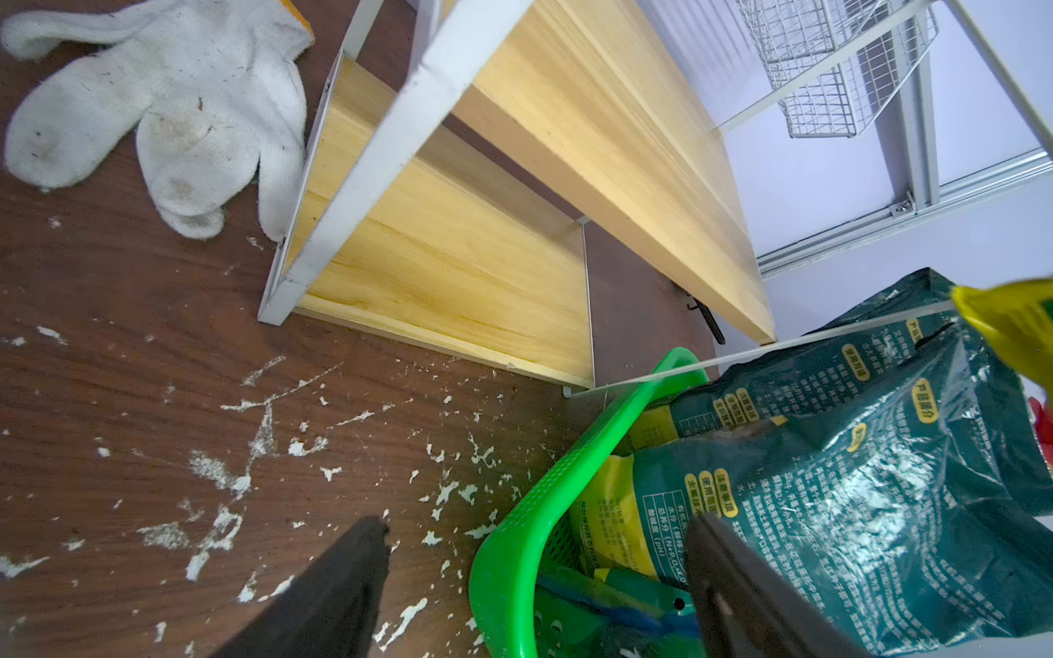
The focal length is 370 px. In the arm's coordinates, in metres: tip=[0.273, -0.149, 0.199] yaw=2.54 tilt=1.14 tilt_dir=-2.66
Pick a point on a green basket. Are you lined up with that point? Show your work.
Green basket: pixel (502, 579)
Spot straight below the gripper: (299, 529)
Error right in the image ≈ 0.085 m
Error up in the image ≈ -0.024 m
Image right, in the arm's axes = (cos(yaw), sin(yaw)) = (cos(2.54), sin(2.54)) = (-0.824, 0.566)
Image up, in the arm's axes = (-sin(yaw), cos(yaw)) = (-0.566, -0.824)
Move = error right × image right + error up × image up = 0.085 × (-0.824, 0.566) + (-0.024) × (-0.566, -0.824) = (-0.056, 0.068) m
New position = tip + move = (0.273, -0.149) + (-0.056, 0.068) = (0.217, -0.081) m
Distance to move = √((-0.056)² + 0.068²) = 0.088 m
Lined up (within 0.02 m)? 0.088 ≥ 0.02, so no
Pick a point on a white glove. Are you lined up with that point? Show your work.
White glove: pixel (199, 76)
Spot straight below the gripper: (299, 529)
Error right in the image ≈ -0.120 m
Error up in the image ≈ 0.227 m
Image right, in the arm's axes = (cos(yaw), sin(yaw)) = (cos(2.54), sin(2.54)) = (-0.824, 0.566)
Image up, in the arm's axes = (-sin(yaw), cos(yaw)) = (-0.566, -0.824)
Move = error right × image right + error up × image up = -0.120 × (-0.824, 0.566) + 0.227 × (-0.566, -0.824) = (-0.030, -0.255) m
New position = tip + move = (0.273, -0.149) + (-0.030, -0.255) = (0.243, -0.404) m
Distance to move = √((-0.030)² + (-0.255)²) = 0.257 m
Lined up (within 0.02 m)? 0.257 ≥ 0.02, so no
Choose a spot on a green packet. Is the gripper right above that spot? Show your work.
Green packet: pixel (864, 492)
Spot straight below the gripper: (299, 529)
Error right in the image ≈ 0.241 m
Error up in the image ≈ 0.018 m
Image right, in the arm's axes = (cos(yaw), sin(yaw)) = (cos(2.54), sin(2.54)) = (-0.824, 0.566)
Image up, in the arm's axes = (-sin(yaw), cos(yaw)) = (-0.566, -0.824)
Move = error right × image right + error up × image up = 0.241 × (-0.824, 0.566) + 0.018 × (-0.566, -0.824) = (-0.209, 0.122) m
New position = tip + move = (0.273, -0.149) + (-0.209, 0.122) = (0.064, -0.027) m
Distance to move = √((-0.209)² + 0.122²) = 0.242 m
Lined up (within 0.02 m)? 0.242 ≥ 0.02, so no
